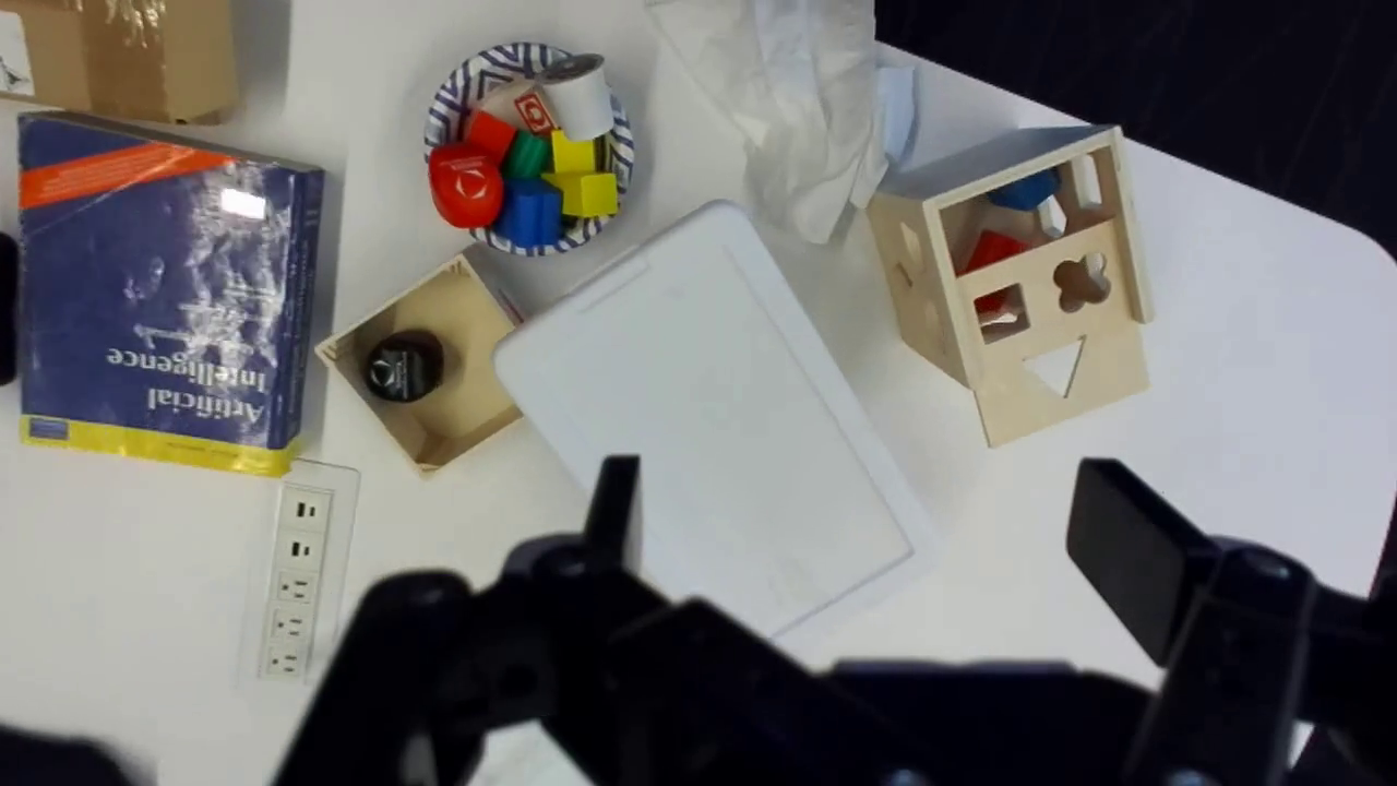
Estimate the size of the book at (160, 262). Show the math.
Real span ≈ 24.4 cm
Edges: (142, 458), (173, 135)
Span in pixels = √((173 - 142)² + (458 - 135)²) = 324 px
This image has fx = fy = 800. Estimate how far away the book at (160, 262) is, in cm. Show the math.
Depth = focal length · real span / span in pixels = 800 · 24.4 / 324 = 60.2 cm
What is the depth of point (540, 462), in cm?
69.7
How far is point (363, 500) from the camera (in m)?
0.691
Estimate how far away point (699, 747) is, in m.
0.086
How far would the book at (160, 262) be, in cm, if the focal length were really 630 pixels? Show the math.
Depth = focal length · real span / span in pixels = 630 · 24.4 / 324 = 47.4 cm
